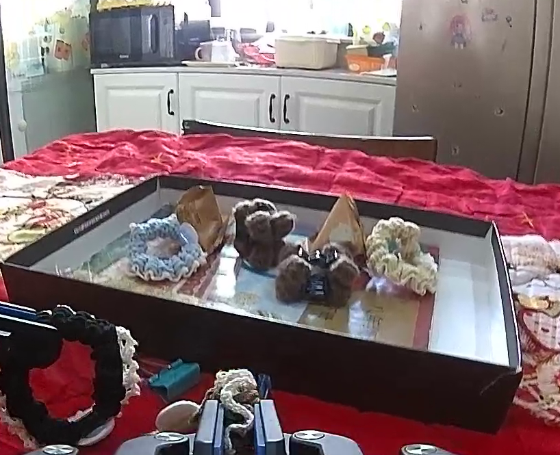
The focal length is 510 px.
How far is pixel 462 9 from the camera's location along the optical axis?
130.0 cm

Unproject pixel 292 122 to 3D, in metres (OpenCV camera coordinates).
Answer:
(0.052, -0.411, 1.960)

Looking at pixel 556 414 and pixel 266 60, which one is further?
pixel 266 60

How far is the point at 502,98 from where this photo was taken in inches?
53.13

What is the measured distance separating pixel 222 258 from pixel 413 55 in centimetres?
121.3

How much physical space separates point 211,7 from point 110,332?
242.9cm

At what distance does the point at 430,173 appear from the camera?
0.662 m

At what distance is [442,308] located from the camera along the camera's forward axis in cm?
33.8

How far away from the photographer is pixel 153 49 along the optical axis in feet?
6.737

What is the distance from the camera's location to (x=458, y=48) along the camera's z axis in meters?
1.347

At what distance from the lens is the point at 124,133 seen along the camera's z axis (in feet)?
2.589

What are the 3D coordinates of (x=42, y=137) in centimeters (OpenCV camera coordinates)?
(-104.3, -42.4, 208.1)

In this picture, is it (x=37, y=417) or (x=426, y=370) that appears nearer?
(x=37, y=417)

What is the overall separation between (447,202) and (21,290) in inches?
17.71

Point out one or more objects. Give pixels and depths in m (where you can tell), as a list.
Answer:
- blue scrunchie [165, 249]
- black shallow box [380, 379]: 0.239 m
- cream scrunchie [401, 252]: 0.379 m
- small blue clip [175, 379]: 0.258 m
- brown-and-cream crocheted scrunchie [237, 396]: 0.143 m

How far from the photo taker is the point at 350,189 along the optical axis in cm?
58.4

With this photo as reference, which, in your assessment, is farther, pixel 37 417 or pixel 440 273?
pixel 440 273

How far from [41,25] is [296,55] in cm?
115.0
